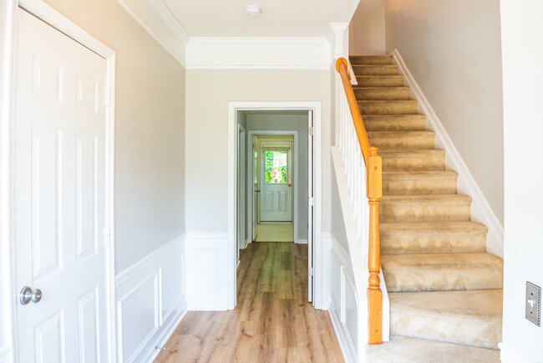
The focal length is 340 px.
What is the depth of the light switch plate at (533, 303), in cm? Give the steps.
Endpoints: (533, 283), (532, 323)
True size ≈ 11.3 cm
Size in pixels = sqrt((533 - 532)^2 + (323 - 283)^2) = 40 px
Depth = focal length * true size / size in pixels = 340 * 11.3 / 40 = 96.1 cm
